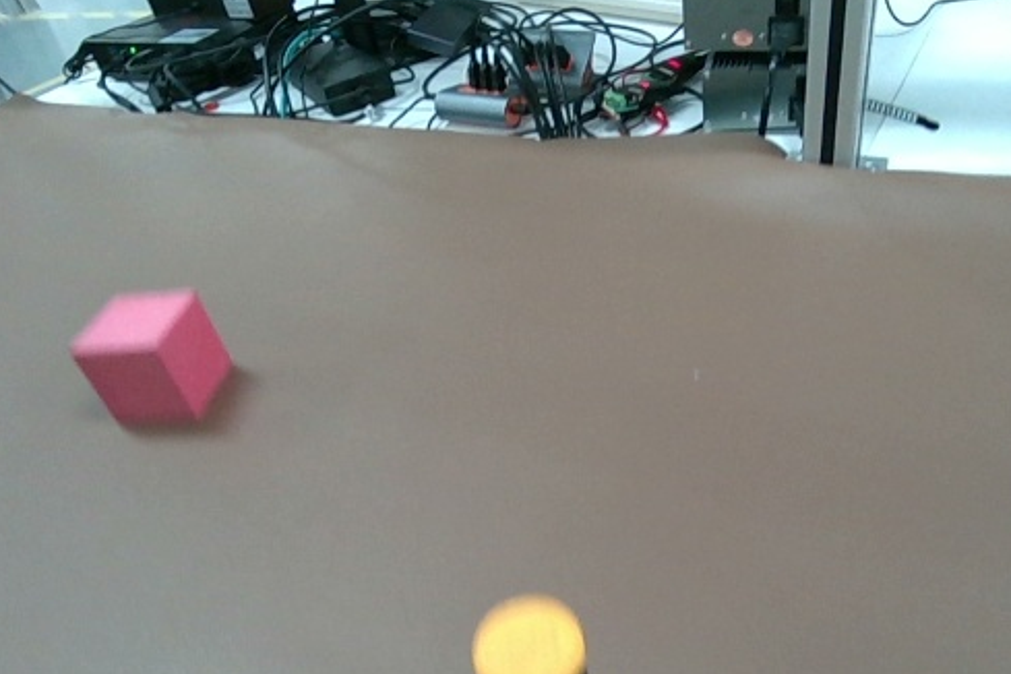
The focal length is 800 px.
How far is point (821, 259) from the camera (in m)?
0.549
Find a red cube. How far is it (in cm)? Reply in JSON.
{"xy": [149, 352], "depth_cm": 47.7}
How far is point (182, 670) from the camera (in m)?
0.375
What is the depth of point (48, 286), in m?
0.686
